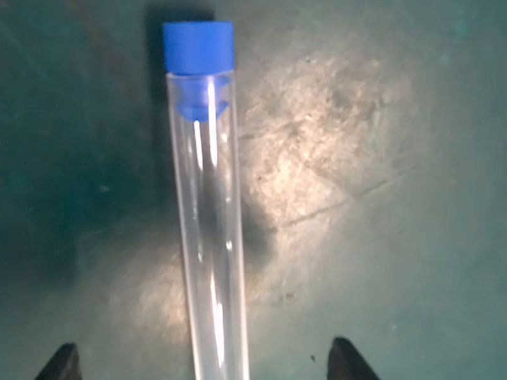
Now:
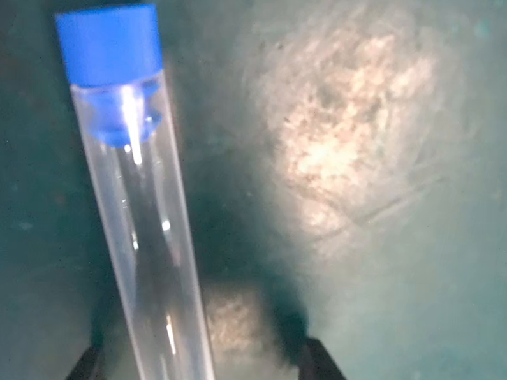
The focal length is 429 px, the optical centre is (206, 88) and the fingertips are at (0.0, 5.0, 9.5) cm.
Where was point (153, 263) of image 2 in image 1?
[213, 221]
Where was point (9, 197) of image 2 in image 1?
[95, 165]
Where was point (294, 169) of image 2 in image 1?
[312, 153]
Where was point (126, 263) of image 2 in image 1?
[191, 218]
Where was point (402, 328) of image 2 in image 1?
[384, 286]
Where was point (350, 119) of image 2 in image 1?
[354, 117]
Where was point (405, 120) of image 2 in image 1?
[391, 120]
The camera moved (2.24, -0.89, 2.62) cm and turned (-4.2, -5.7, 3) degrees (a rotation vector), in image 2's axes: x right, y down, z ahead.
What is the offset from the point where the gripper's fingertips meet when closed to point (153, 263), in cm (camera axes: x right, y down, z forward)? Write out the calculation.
In image 1: (213, 221)
Lens distortion: small
With the camera's turn undone = (213, 221) rotated by (4.2, 5.7, -3) degrees = (261, 186)
Shift in x = 261 − 153 = 108 px
Pixels from centre = 261 − 206 = 55 px
Depth = (focal length × move right − pixels from centre × move ahead) / shift = (429 × 2.24 − 55 × 2.62) / 108 = (960.96 − 144.1) / 108 = 816.86 / 108 = 7.6 cm
Right of the camera ≈ -0.9 cm
Down from the camera ≈ 2.9 cm
Offset = (right, down, depth) − fingertips = (-0.9, 2.9, 7.6) − (0.0, 5.0, 9.5) = (-0.9, -2.1, -1.9) cm
If I closed now, would that point be between the fingertips? no
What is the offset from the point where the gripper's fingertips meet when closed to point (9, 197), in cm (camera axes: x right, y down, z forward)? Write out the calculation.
In image 1: (95, 165)
Lens distortion: small
With the camera's turn undone = (95, 165) rotated by (4.2, 5.7, -3) degrees = (144, 136)
Shift in x = 144 − 9 = 135 px
Pixels from centre = 144 − 206 = -62 px
Depth = (focal length × move right − pixels from centre × move ahead) / shift = (429 × 2.24 − (-62) × 2.62) / 135 = (960.96 − (-162.44)) / 135 = 1123.4 / 135 = 8.3 cm
Right of the camera = (x − centre x) × depth / focal length = (9 − 206) × 8.3 / 429 = -3.8 cm
Down from the camera = (y − centre y) × depth / focal length = (197 − 88) × 8.3 / 429 = 2.1 cm
Offset = (right, down, depth) − fingertips = (-3.8, 2.1, 8.3) − (0.0, 5.0, 9.5) = (-3.8, -2.9, -1.2) cm
If I closed now, would that point be between the fingertips? no
